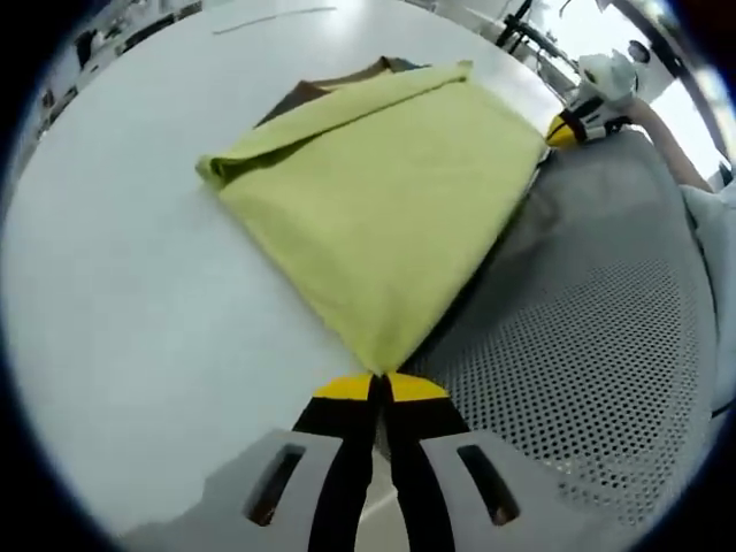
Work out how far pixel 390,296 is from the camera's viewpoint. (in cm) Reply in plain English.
Roughly 12.6 centimeters.
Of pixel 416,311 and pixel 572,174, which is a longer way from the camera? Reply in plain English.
Pixel 572,174 lies farther out.
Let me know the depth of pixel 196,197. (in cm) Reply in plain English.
12.7 centimeters or so.
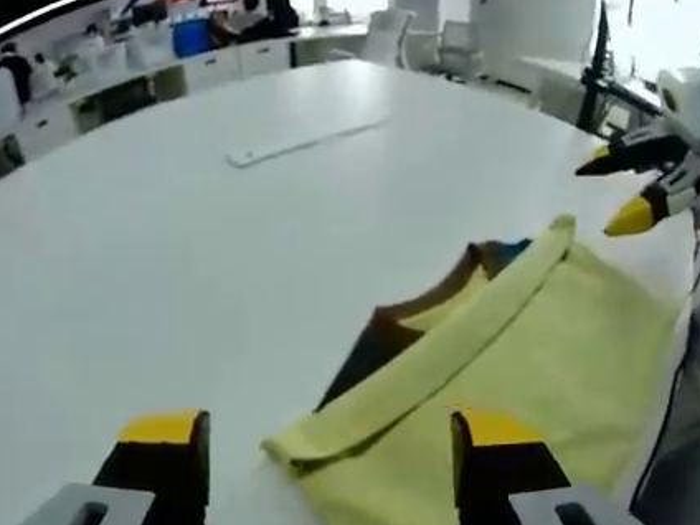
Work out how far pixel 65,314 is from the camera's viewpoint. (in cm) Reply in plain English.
Roughly 25.8 centimeters.
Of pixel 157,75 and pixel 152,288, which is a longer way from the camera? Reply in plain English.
Pixel 157,75 lies farther out.
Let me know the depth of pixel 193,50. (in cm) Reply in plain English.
189.0 centimeters or so.
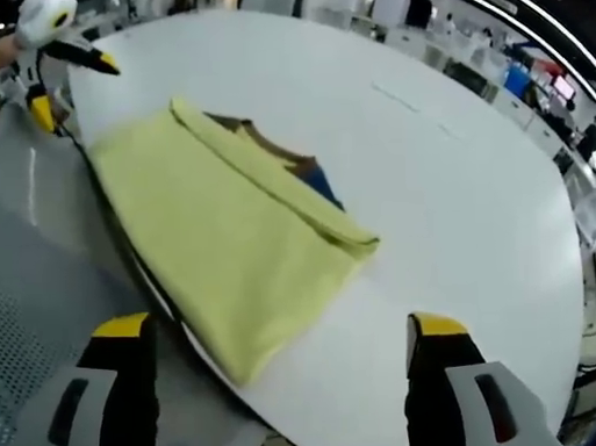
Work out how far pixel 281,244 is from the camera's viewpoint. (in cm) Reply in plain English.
Roughly 22.4 centimeters.
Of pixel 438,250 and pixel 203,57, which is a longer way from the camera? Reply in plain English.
Pixel 203,57 lies farther out.
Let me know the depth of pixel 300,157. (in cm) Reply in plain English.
30.2 centimeters or so.
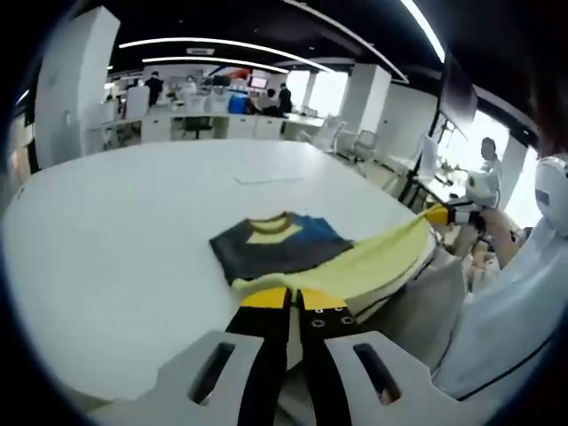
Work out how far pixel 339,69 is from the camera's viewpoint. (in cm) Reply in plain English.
Roughly 460.4 centimeters.
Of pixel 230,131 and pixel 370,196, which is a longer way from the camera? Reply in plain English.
Pixel 230,131 lies farther out.
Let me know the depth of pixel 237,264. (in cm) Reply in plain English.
35.3 centimeters or so.
